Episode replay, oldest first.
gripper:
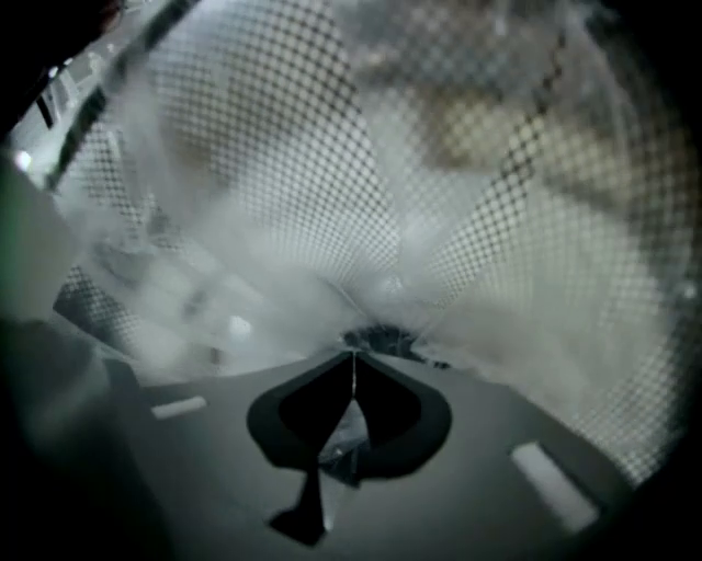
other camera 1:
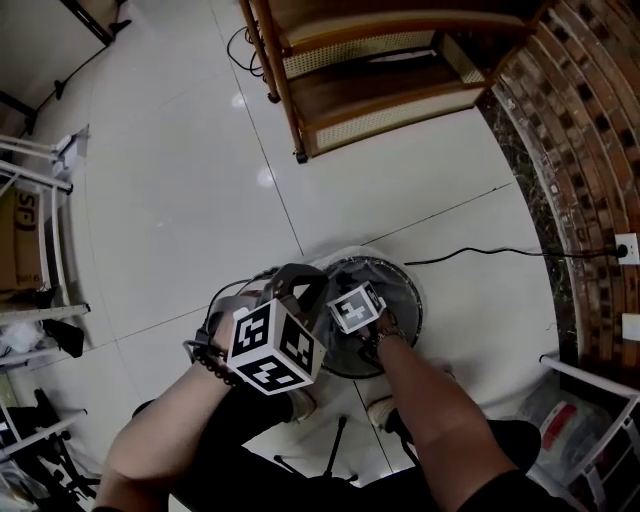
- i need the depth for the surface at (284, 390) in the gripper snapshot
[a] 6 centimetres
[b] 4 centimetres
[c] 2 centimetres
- [a] 6 centimetres
